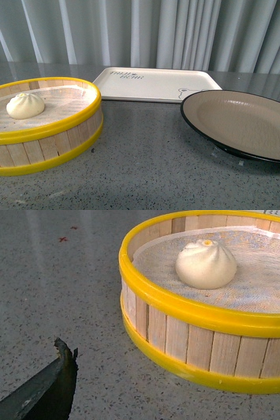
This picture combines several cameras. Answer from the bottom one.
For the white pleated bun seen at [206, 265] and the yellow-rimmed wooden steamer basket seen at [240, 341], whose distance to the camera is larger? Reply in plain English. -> The more distant is the white pleated bun.
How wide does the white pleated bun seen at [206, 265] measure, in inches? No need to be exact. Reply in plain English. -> My estimate is 2 inches.
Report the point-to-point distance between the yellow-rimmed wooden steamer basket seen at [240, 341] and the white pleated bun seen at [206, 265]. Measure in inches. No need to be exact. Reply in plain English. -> Estimated: 4 inches.
